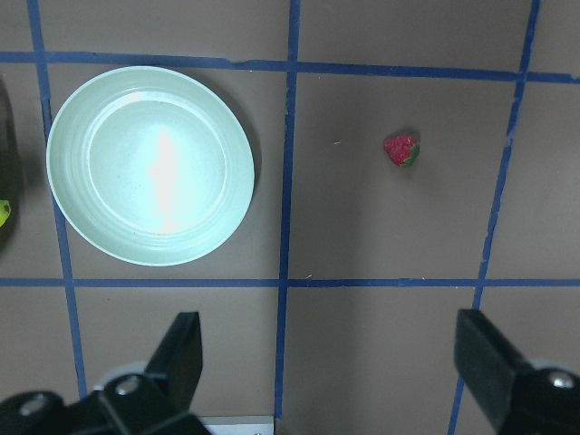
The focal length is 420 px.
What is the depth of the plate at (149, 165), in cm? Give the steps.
True size ≈ 19.7 cm
Opposite edges: (47, 165), (253, 165)
Apparent size = 253 − 47 = 206 px
Distance from the camera = focal length × true size / apparent size = 420 × 19.7 / 206 = 40.2 cm
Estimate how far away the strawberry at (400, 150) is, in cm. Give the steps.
True size ≈ 3.3 cm
Opposite edges: (385, 150), (419, 150)
Apparent size = 419 − 385 = 34 px
Distance from the camera = focal length × true size / apparent size = 420 × 3.3 / 34 = 40.8 cm
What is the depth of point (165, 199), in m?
0.442
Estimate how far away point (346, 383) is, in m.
0.543
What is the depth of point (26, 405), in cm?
9.2
